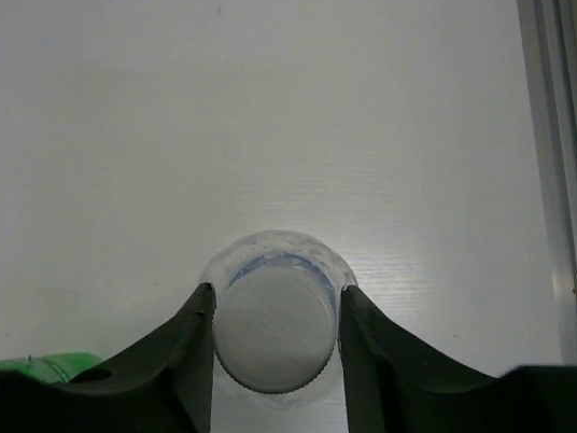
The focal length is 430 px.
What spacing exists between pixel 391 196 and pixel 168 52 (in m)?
0.23

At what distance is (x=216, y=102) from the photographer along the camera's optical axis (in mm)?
362

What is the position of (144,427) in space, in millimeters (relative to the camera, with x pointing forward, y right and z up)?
(64, -22, -32)

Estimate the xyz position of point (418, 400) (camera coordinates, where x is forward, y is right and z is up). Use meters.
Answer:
(0.060, 0.019, -0.027)

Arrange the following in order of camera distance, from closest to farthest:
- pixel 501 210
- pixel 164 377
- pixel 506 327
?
pixel 164 377 < pixel 506 327 < pixel 501 210

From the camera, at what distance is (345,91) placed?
0.37 meters

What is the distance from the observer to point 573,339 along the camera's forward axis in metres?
0.33

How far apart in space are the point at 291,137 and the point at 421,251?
0.14m

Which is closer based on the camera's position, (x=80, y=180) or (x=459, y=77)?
(x=80, y=180)

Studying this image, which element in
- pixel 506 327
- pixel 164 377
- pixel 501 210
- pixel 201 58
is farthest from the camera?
pixel 201 58

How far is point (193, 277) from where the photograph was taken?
0.33m

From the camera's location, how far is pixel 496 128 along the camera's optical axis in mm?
362

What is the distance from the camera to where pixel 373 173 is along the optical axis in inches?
13.80

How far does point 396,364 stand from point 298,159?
284mm

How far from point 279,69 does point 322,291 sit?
0.950 ft

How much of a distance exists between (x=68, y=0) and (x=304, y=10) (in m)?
0.21

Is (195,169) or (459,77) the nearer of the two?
(195,169)

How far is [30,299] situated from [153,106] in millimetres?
183

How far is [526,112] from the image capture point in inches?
14.43

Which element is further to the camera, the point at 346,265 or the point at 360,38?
the point at 360,38

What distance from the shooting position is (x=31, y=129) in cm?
35.3

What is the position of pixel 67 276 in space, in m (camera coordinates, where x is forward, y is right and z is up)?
(0.326, -0.172, -0.047)

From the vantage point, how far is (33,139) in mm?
351
